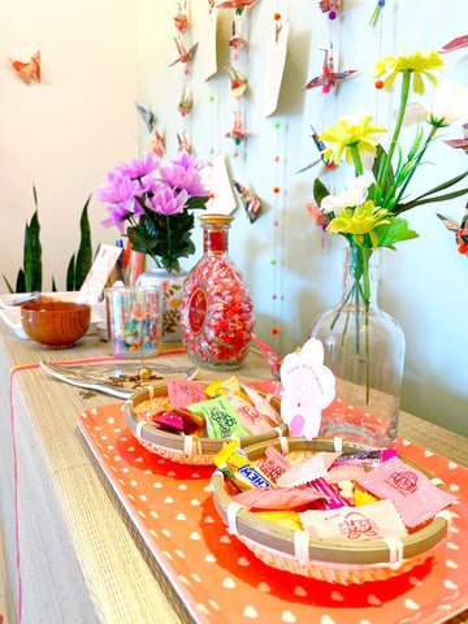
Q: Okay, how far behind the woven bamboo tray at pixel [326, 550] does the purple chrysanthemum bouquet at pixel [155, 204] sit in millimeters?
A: 734 mm.
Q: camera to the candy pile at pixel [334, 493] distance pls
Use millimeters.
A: 678 mm.
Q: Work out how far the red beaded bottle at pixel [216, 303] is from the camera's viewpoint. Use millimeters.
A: 1160 mm.
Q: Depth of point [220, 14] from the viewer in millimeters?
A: 1584 mm.
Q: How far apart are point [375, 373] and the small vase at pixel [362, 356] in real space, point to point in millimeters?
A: 25 mm.
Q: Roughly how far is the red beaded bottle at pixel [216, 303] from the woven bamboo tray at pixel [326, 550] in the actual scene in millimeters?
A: 624 mm.
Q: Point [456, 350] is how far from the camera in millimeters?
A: 1000 mm.
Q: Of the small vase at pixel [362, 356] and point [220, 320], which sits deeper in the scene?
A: Point [220, 320].
